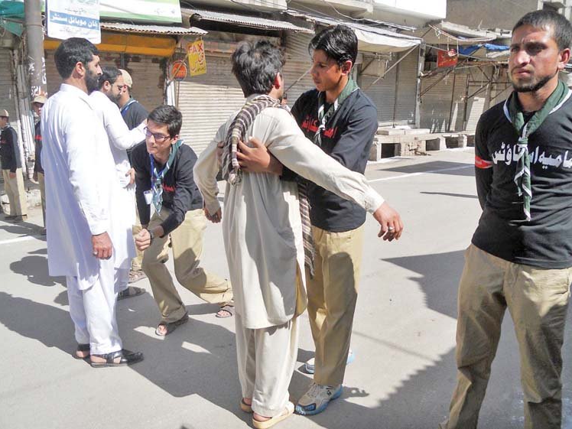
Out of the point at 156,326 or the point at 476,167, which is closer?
the point at 476,167

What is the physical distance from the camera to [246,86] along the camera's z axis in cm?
233

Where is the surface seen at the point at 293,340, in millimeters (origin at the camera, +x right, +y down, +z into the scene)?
(38, 665, 2621)

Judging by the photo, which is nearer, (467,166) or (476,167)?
(476,167)

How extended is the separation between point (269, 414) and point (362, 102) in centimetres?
171

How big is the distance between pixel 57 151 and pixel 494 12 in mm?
27335

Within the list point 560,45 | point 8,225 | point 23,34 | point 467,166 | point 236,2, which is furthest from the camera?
point 467,166

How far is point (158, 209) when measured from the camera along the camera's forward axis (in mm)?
3594

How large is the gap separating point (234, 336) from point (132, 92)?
333 inches

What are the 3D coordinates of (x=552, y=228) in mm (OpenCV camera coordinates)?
(1088, 56, 2018)

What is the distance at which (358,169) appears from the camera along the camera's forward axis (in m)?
2.62

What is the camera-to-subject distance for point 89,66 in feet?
10.3

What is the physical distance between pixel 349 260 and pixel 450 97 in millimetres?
19571

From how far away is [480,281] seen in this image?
2.21 meters

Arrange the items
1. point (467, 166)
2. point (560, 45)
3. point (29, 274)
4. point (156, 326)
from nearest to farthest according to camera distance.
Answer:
point (560, 45) < point (156, 326) < point (29, 274) < point (467, 166)

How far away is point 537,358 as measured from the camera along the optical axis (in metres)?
2.05

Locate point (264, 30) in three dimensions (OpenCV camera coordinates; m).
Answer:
(-0.54, -4.78, 12.91)

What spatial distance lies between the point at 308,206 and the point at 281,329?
0.64 metres

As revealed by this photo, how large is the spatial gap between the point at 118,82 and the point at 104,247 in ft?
8.01

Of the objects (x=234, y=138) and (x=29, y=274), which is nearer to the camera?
(x=234, y=138)

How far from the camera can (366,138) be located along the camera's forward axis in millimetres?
2591

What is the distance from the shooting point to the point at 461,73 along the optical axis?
20.5 meters

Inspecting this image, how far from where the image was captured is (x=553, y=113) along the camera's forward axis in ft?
6.38
